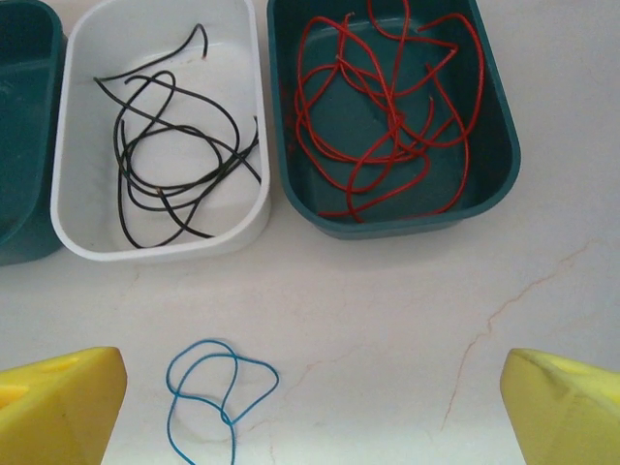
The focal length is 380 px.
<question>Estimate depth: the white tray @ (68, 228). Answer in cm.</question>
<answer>That's 27.5 centimeters.</answer>
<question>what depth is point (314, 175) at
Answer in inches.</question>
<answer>About 13.0 inches from the camera.</answer>
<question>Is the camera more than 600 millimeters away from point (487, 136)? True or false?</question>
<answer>false</answer>
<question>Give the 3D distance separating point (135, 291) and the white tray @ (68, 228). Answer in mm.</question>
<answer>About 74 millimeters apart.</answer>
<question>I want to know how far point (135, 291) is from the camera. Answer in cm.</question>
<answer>I'd estimate 31.8 centimeters.</answer>
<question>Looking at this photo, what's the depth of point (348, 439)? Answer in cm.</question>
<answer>I'd estimate 27.0 centimeters.</answer>
